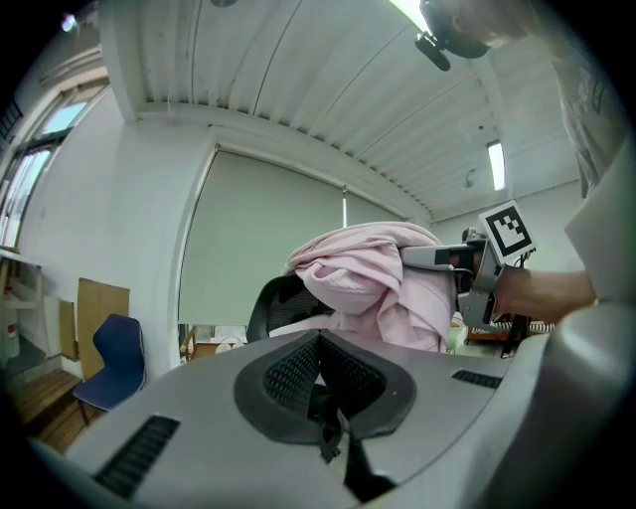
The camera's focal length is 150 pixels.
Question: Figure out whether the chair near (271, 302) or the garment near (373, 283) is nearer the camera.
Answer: the garment

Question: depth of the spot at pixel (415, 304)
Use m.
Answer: about 0.163m

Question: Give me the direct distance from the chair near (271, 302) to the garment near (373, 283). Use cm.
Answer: about 26.3cm

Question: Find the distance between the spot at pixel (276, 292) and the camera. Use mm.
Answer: about 344mm

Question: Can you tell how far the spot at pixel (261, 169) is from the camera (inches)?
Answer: about 61.0in

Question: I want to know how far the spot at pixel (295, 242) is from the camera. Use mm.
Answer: about 1630mm

